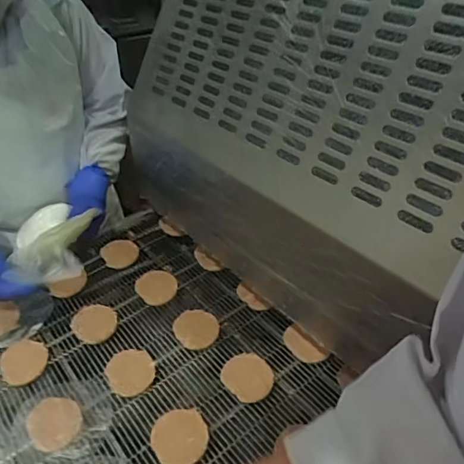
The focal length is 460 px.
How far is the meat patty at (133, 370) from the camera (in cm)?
64.3
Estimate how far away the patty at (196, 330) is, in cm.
69.6
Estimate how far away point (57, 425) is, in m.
0.589
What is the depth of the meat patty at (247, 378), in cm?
63.1
